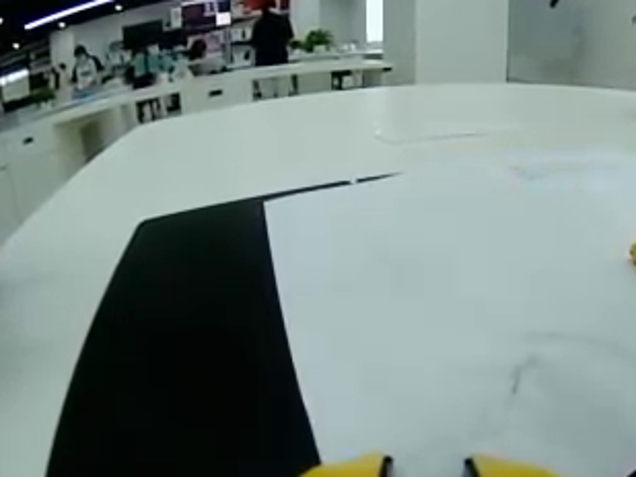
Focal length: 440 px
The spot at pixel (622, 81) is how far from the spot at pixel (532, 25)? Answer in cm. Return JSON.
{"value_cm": 99.0}
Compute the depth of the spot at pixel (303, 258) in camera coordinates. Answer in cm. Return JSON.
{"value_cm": 24.8}
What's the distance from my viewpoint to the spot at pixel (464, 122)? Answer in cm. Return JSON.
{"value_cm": 57.4}
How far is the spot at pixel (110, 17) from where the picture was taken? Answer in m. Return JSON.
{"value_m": 5.815}
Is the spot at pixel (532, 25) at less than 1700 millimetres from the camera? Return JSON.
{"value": false}
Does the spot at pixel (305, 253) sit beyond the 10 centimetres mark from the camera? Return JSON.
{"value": true}
